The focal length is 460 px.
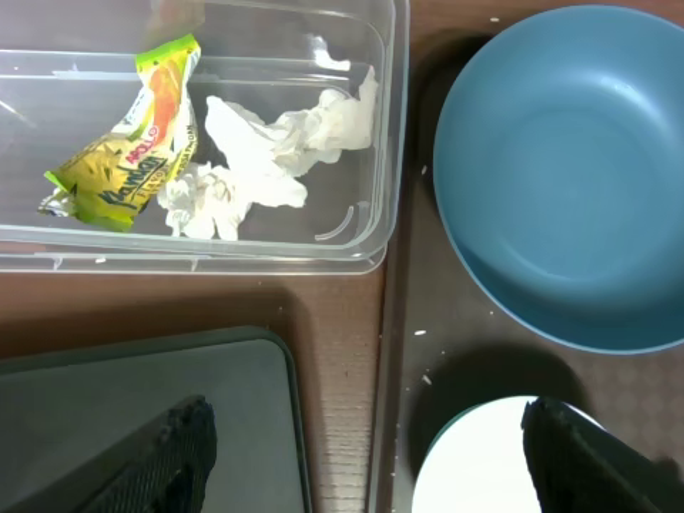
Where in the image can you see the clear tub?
[386,143]

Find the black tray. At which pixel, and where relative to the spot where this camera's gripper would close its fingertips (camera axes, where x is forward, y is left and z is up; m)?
(96, 419), offset (0.189, 0.152, -0.064)

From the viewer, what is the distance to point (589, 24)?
10.60 inches

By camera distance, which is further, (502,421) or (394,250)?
(394,250)

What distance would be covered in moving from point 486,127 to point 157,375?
10.28 inches

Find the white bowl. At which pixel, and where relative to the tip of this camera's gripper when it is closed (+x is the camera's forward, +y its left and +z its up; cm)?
[488, 456], offset (17.6, -8.3, -8.6)

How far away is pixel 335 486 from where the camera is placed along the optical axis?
0.281 m

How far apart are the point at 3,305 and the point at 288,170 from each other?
0.200 m

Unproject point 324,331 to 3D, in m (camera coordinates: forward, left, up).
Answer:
(0.292, 0.011, -0.047)

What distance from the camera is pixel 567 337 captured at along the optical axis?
0.825ft

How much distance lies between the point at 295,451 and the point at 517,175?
0.736 ft

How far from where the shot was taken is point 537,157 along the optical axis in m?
0.301

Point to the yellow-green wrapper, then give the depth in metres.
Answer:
(123, 136), 0.270 metres

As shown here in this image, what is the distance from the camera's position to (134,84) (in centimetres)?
30.9

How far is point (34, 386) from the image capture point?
0.288 m

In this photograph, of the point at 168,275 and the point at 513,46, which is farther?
the point at 168,275

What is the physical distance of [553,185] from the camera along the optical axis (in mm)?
298

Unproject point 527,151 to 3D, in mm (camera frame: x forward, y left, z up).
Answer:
(301, -124, 70)

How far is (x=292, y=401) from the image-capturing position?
284 mm

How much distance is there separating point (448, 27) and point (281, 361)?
25.0cm

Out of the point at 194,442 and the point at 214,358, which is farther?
the point at 214,358
